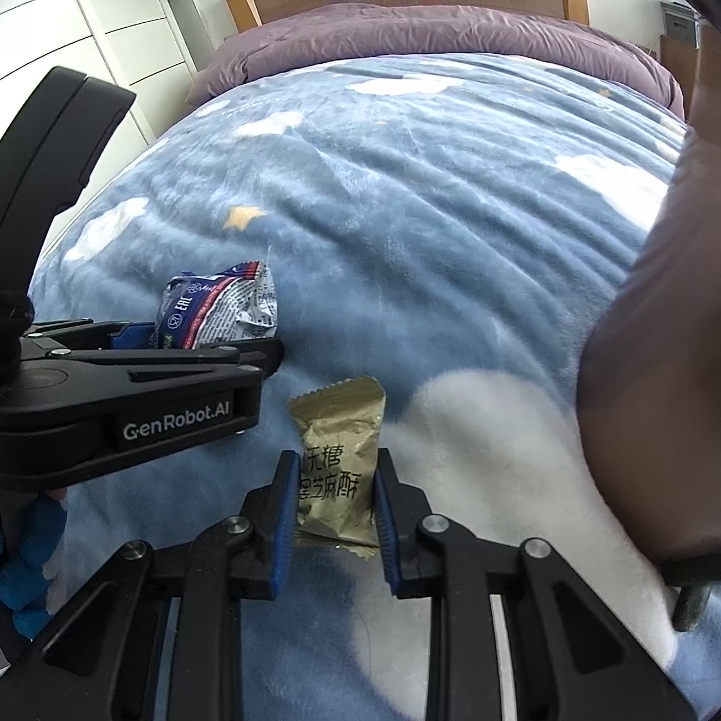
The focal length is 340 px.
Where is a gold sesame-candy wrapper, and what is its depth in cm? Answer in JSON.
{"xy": [338, 455], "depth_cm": 10.8}
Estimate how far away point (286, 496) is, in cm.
9.3
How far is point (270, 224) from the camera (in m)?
0.207
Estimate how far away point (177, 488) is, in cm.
13.2
